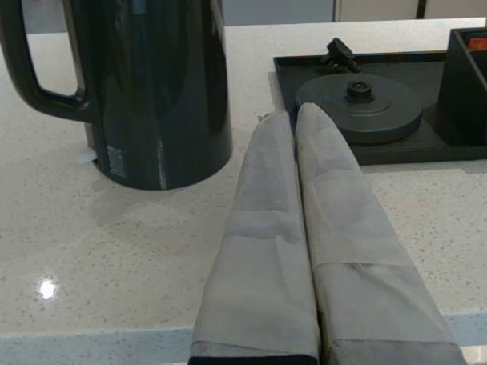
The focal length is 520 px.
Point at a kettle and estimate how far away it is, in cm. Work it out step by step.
Position in the image: (141, 38)
Edge pixels: (3, 55), (224, 45)
Size in pixels = sqrt((224 - 3)**2 + (55 - 45)**2) = 221 px
Actual size ~ 17.8 cm
Distance = focal length * actual size / size in pixels = 520 * 17.8 / 221 = 41.9 cm
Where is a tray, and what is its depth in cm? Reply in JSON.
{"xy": [396, 146], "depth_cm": 54.0}
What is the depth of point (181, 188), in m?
0.49
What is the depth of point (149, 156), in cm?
46.7
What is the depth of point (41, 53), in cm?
78.4
